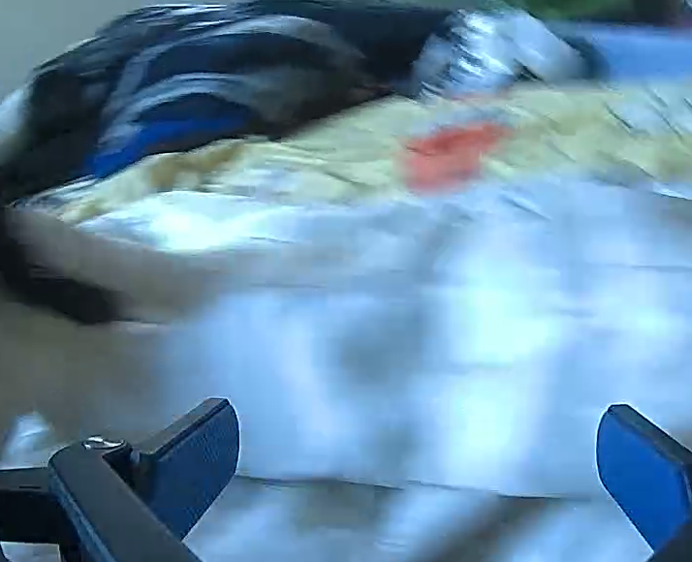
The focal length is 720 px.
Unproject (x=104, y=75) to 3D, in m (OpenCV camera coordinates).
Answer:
(-0.363, -0.297, 0.998)

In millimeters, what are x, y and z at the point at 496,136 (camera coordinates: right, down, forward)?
(135, -131, 633)

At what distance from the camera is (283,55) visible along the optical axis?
79.3 cm

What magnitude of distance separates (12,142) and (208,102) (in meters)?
0.452

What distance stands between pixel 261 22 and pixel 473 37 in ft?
0.905

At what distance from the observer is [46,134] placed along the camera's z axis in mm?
1024

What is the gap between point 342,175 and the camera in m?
0.645

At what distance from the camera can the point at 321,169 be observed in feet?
2.206

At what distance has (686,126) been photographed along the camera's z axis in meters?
0.539

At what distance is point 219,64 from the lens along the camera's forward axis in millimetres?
782

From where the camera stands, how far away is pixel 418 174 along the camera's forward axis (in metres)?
0.600

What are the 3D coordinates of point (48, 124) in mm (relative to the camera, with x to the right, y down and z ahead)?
(-459, -231, 1022)

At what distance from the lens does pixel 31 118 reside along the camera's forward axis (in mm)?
1029

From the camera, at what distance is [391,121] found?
0.754m
